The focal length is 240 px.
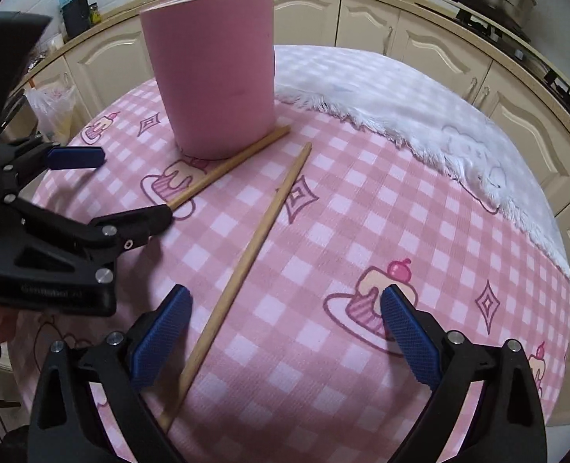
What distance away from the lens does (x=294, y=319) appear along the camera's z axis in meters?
0.110

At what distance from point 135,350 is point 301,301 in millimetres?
78

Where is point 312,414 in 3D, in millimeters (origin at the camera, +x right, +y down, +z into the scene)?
(12, 85, 87)

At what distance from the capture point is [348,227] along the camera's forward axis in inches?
5.26

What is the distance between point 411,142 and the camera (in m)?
0.164

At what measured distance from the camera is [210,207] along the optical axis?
0.456 ft

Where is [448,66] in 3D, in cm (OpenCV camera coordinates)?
(50.7, -50.4, 48.3)

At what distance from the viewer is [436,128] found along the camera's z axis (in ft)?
0.588

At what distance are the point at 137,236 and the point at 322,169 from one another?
0.118 m

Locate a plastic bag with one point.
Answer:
[51,105]

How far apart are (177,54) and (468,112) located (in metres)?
0.311

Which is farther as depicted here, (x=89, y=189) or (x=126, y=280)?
(x=89, y=189)

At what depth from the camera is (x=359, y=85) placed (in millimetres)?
210

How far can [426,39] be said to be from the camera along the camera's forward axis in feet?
1.619

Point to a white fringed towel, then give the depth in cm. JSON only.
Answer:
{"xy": [421, 109], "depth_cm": 19.5}

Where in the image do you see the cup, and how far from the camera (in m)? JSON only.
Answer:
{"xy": [220, 85], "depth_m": 0.110}

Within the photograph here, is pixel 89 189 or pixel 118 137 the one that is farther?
pixel 118 137

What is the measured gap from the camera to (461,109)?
20.7cm

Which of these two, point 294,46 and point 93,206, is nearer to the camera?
point 93,206

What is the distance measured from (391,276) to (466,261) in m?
0.059
